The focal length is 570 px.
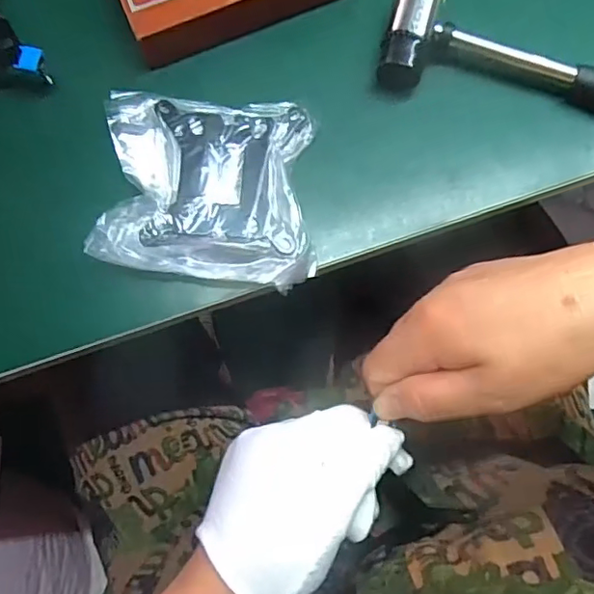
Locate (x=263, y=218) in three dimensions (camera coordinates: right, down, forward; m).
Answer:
(-0.019, -0.044, 0.323)

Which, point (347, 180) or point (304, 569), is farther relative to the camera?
point (347, 180)

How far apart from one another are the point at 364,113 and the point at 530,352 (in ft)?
0.603

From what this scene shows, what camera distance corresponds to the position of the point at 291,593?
26.2 centimetres

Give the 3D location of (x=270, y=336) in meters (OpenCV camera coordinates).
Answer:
(-0.037, 0.055, 0.800)

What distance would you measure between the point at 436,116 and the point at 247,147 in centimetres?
11.6

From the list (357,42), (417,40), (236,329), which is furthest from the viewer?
(236,329)

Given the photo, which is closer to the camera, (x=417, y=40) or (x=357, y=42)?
(x=417, y=40)

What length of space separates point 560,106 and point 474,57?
58 millimetres

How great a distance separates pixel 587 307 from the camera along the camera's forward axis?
0.234 m

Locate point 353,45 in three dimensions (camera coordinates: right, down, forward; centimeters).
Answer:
(3.6, -15.9, 36.2)

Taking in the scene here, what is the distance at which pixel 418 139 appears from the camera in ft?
1.129

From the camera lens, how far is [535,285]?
0.247 meters

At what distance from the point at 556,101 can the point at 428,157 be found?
0.081 metres

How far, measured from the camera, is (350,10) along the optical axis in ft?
1.210

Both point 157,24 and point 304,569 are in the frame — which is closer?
point 304,569

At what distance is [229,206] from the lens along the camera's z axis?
0.325 m

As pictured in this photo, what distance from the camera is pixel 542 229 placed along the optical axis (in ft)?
2.560

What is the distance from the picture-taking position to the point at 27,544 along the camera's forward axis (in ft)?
2.798

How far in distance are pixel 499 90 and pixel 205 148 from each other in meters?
0.178

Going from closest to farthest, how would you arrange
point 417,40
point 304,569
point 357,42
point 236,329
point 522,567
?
point 522,567, point 304,569, point 417,40, point 357,42, point 236,329

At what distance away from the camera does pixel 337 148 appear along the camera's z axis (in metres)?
0.344

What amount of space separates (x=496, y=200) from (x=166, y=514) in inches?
13.58
